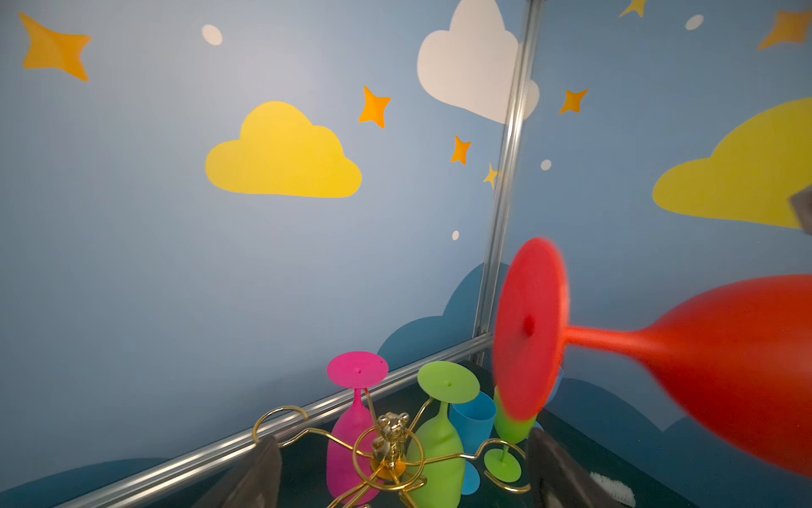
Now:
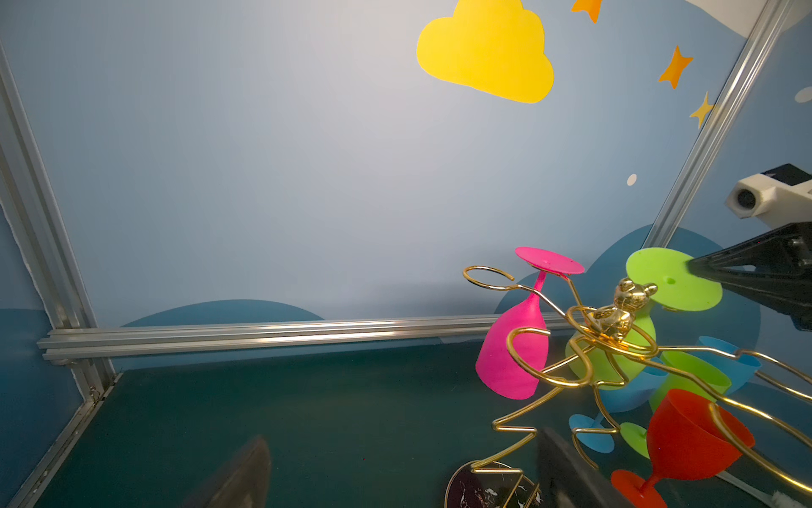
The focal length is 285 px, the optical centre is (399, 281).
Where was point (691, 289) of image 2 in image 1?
[459, 379]
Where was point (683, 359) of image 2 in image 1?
hidden
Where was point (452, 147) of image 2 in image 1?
[275, 249]
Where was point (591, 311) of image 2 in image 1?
[372, 440]
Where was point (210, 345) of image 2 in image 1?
out of view
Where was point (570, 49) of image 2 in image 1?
[369, 150]
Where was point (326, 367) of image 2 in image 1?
out of view
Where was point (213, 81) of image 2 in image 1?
out of view
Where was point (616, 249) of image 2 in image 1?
[462, 289]
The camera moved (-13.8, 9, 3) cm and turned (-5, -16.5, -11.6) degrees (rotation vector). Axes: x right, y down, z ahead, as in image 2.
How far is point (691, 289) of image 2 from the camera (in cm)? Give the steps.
Match in image 1: (459, 379)
Lens distortion: small
Without the rotation = (459, 379) rotated by (5, 16.5, 11.6) degrees = (528, 379)
Disparity in x = 528 - 691 = -163 px
Pixels from centre = 528 - 399 = 129 px
Depth = (focal length * move right - pixels from centre * move ahead) / disparity = (285 * (-13.8) - 129 * 3) / (-163) = (-3933 - 387) / (-163) = -4320 / (-163) = 26.5 cm
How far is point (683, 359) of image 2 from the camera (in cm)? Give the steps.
Match in image 1: hidden, so can't triangulate
Depth: about 48.2 cm
